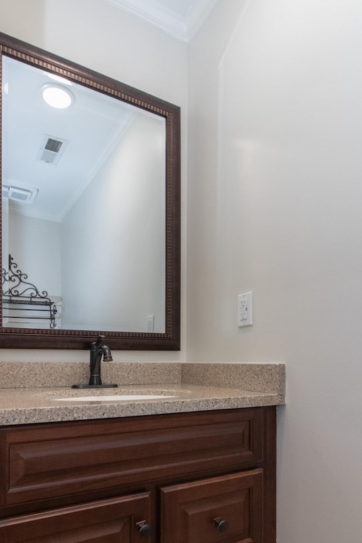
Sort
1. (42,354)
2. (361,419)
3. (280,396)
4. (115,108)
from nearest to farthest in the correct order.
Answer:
1. (361,419)
2. (280,396)
3. (42,354)
4. (115,108)

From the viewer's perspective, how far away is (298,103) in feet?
4.12

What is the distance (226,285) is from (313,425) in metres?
0.58

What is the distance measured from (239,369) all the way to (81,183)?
3.01 feet

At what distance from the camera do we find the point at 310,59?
122 cm

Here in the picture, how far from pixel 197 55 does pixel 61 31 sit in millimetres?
592

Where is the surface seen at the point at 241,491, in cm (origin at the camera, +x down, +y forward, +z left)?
(61, 113, -17)

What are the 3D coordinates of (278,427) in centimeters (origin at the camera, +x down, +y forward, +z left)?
(47, 122, -29)

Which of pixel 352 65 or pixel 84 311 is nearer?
pixel 352 65

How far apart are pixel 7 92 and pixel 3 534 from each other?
1.32 m

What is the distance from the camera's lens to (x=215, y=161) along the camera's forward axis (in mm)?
1652

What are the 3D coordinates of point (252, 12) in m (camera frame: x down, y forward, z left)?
(-0.94, 1.50, -0.26)

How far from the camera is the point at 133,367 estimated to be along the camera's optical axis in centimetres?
158

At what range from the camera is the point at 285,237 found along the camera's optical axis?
4.14 ft

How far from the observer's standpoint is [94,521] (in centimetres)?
88

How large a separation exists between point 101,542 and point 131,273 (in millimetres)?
975

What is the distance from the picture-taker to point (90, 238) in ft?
5.21

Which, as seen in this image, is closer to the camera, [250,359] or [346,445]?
[346,445]

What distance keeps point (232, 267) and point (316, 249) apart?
1.31 feet

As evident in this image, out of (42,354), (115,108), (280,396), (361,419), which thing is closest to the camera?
(361,419)

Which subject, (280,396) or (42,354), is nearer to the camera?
(280,396)

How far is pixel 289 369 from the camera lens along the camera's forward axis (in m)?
1.20

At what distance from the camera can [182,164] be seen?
1.86 meters
